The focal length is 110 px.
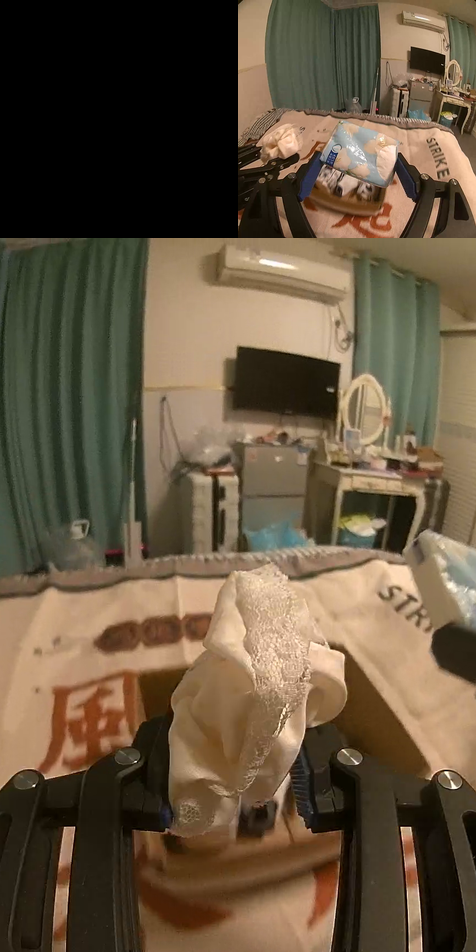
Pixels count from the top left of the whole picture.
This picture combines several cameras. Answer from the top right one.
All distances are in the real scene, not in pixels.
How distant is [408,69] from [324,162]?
6.979ft

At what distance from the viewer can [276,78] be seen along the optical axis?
0.90m

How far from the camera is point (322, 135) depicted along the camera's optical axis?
0.56m

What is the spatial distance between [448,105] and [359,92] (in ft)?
5.82

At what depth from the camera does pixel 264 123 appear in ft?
2.17

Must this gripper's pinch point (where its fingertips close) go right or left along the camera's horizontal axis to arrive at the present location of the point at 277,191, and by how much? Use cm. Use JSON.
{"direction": "left", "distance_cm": 5.9}

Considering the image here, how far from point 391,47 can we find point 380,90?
863mm

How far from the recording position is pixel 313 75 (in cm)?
150.1

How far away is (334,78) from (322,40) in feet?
2.77

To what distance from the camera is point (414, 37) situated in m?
1.45

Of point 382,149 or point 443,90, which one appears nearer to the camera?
point 382,149

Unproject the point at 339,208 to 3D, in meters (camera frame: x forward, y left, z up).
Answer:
(0.216, 0.045, -0.222)

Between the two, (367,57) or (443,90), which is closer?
(443,90)

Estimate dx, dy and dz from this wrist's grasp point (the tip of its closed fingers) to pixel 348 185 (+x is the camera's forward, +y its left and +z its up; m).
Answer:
(0.149, 0.026, -0.145)

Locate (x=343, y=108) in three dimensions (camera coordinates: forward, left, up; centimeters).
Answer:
(243.6, 28.3, 22.0)

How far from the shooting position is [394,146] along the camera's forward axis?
104 mm

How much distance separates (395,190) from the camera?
0.947 ft

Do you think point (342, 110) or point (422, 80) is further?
point (342, 110)

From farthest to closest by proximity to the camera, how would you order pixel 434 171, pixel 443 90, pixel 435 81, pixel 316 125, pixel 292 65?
pixel 435 81 > pixel 443 90 > pixel 292 65 > pixel 316 125 > pixel 434 171

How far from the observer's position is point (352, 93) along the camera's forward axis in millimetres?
2330

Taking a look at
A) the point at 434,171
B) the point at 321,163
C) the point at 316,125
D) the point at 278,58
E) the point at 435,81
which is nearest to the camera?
the point at 321,163

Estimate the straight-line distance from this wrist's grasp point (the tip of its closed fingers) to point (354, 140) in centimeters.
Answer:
2.9

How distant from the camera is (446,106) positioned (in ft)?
5.17

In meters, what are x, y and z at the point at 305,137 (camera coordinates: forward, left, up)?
(0.540, 0.266, -0.096)

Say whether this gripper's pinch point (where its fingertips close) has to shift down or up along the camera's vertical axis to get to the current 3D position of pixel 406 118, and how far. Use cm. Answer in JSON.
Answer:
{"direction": "up", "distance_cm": 4.5}

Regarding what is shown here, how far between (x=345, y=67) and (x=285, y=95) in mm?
1398

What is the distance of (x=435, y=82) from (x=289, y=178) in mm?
2315
